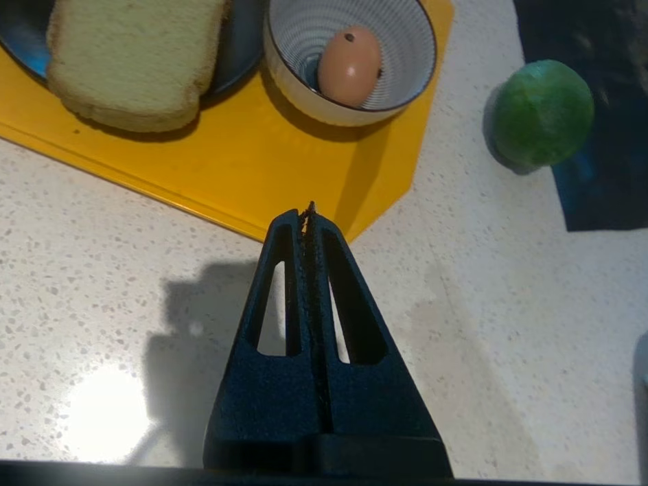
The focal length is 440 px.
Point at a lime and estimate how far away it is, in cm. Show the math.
Position in the image: (542, 114)
Opposite edges: (507, 80), (572, 155)
Size in the image = sqrt((572 - 507)**2 + (155 - 80)**2) = 99 px
Physical size ~ 7.1 cm
Distance from the camera = focal length * physical size / size in the image = 440 * 7.1 / 99 = 31.6 cm
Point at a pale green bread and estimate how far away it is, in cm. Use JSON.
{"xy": [133, 58], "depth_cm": 25.3}
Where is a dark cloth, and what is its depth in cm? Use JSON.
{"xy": [635, 137], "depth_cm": 37.8}
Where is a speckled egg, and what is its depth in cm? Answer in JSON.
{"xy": [348, 65], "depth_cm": 27.8}
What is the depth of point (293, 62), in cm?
30.1
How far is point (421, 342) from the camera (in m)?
0.300
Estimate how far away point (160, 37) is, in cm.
25.8
